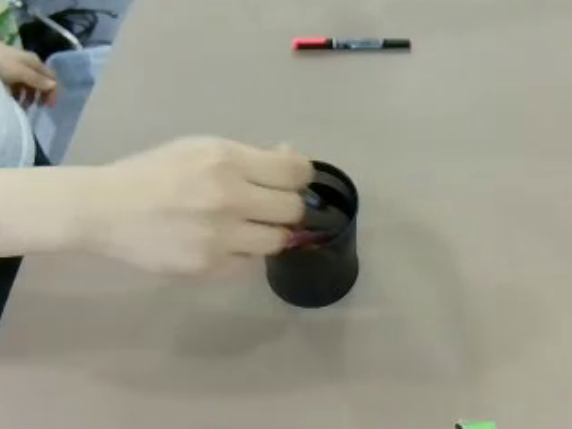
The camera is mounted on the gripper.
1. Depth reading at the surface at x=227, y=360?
54.7 centimetres
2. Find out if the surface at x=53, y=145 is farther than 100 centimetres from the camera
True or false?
true
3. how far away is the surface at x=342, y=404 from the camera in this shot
51.6 centimetres
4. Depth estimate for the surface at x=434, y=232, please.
59.7 centimetres
